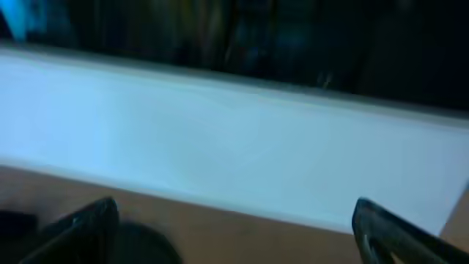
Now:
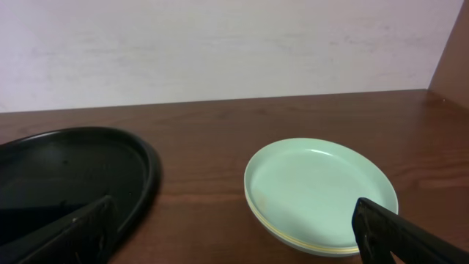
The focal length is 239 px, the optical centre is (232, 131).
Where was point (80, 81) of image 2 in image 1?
[140, 173]
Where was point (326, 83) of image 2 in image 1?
[338, 221]
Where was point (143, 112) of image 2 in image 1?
[181, 211]
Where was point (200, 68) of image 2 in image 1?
[234, 186]
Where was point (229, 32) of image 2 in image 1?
[263, 167]
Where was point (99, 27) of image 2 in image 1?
[167, 142]
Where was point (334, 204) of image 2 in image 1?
out of view
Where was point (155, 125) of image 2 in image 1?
[188, 230]
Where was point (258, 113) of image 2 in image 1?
[273, 239]
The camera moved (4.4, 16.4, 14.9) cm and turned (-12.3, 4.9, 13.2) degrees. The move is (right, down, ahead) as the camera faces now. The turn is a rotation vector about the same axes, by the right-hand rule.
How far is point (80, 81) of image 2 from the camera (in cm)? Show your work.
Same point in image 1: (140, 173)
Lens distortion: small
Without the rotation = (140, 173) rotated by (12.3, -4.9, -13.2) degrees = (125, 145)
Parallax in y = 145 - 81 = 64 px
Pixels from centre = 145 - 131 = 14 px
Depth = (focal length × move down - pixels from centre × move ahead) / parallax = (239 × 16.4 - 14 × 14.9) / 64 = (3919.6 - 208.6) / 64 = 3711 / 64 = 58.0 cm
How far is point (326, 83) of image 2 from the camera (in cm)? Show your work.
Same point in image 1: (338, 221)
Lens distortion: small
Without the rotation = (338, 221) rotated by (12.3, -4.9, -13.2) degrees = (321, 143)
Parallax in y = 143 - 83 = 60 px
Pixels from centre = 143 - 131 = 12 px
Depth = (focal length × move down - pixels from centre × move ahead) / parallax = (239 × 16.4 - 12 × 14.9) / 60 = (3919.6 - 178.8) / 60 = 3740.8 / 60 = 62.3 cm
